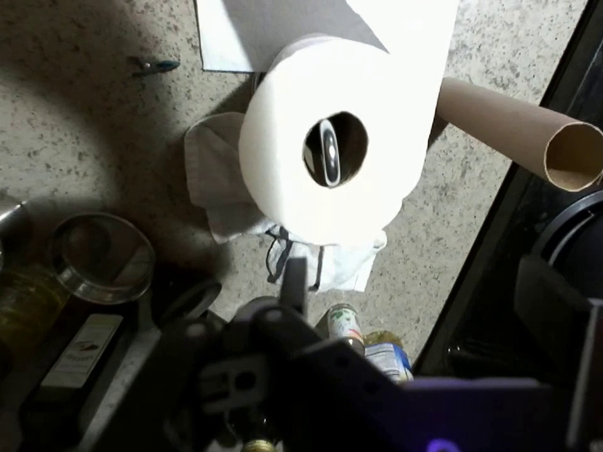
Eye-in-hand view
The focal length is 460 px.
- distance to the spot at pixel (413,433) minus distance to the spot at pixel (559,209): -495 millimetres
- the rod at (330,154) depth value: 269 millimetres
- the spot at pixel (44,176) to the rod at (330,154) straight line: 448 millimetres
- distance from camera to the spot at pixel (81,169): 573 millimetres
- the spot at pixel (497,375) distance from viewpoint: 627 millimetres
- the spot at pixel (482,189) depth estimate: 598 millimetres
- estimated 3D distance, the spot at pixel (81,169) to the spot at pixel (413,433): 584 millimetres
